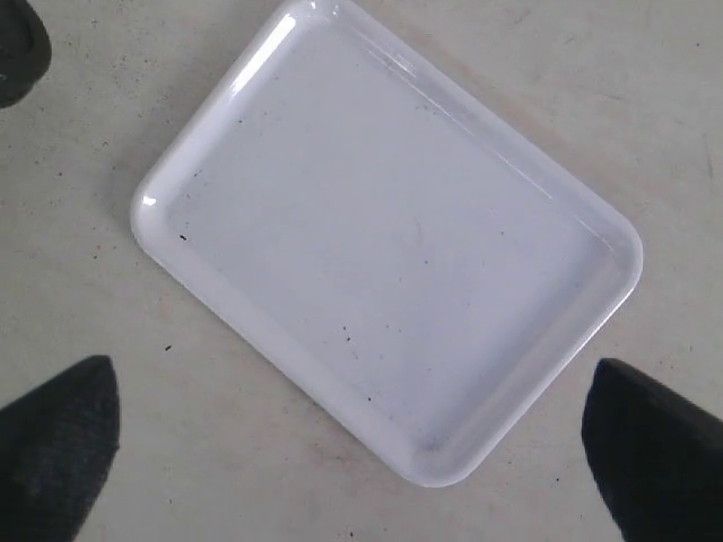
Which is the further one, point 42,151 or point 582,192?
point 42,151

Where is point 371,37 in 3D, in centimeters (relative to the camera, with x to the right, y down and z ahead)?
(0.6, -12.3, 32.8)

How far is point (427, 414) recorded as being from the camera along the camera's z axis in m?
0.33

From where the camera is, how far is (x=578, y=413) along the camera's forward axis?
0.32 m

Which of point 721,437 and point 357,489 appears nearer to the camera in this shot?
point 721,437

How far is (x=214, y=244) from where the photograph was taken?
1.130 feet

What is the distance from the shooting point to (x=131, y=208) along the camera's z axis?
13.48 inches

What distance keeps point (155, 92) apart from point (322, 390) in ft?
0.69

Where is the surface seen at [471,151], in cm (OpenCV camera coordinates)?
(6.5, -5.6, 32.4)

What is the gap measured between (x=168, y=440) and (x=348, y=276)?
154 mm

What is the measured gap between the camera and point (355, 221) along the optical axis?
333 mm

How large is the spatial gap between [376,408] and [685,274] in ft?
0.62

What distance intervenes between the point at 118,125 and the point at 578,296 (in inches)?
11.67

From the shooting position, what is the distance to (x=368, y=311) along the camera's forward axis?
0.33 metres

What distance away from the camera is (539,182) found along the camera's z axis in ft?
1.05

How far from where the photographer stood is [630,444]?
0.10 m

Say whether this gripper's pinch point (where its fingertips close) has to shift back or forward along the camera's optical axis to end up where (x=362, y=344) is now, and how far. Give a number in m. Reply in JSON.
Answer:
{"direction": "forward", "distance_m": 0.214}

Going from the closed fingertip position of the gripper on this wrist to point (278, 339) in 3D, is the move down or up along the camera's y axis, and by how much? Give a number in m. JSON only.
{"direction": "down", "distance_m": 0.024}

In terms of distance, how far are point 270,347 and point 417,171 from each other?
0.14m

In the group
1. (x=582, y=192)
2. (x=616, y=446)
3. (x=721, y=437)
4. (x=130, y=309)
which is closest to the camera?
(x=721, y=437)

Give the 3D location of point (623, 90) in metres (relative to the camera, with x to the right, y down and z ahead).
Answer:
(0.148, -0.088, 0.316)

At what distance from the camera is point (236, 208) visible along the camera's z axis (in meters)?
0.34

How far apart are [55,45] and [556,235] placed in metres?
0.33

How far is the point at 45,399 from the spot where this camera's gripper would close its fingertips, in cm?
5.9

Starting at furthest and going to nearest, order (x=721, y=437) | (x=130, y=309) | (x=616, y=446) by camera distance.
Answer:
(x=130, y=309) > (x=616, y=446) > (x=721, y=437)

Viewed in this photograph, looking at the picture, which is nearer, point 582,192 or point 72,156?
point 582,192

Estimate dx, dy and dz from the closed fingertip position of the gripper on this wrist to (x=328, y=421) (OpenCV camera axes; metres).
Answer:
(-0.019, 0.073, 0.218)
